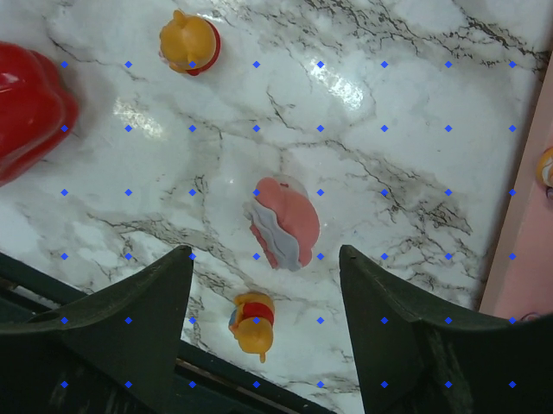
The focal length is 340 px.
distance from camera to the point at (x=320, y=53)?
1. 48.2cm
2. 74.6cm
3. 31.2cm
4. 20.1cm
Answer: 4
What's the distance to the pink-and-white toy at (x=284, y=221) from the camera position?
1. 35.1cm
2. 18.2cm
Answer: 2
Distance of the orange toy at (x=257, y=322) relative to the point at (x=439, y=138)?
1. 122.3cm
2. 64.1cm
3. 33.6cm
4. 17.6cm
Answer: 4
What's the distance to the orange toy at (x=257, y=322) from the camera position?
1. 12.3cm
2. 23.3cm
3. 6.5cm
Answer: 2
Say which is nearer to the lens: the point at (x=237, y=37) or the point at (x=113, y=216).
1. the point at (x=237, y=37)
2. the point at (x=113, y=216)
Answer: 1
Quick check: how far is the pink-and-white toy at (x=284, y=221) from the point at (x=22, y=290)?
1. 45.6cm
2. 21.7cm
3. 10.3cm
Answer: 2
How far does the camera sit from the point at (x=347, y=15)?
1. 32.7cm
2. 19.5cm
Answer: 2
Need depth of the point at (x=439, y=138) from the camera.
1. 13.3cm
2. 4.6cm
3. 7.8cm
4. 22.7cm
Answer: 4
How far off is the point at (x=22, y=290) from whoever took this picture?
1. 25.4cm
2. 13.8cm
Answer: 1
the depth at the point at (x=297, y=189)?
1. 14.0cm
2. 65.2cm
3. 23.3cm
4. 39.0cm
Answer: 3
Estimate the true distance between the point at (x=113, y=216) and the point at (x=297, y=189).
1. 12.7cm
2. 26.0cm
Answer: 1
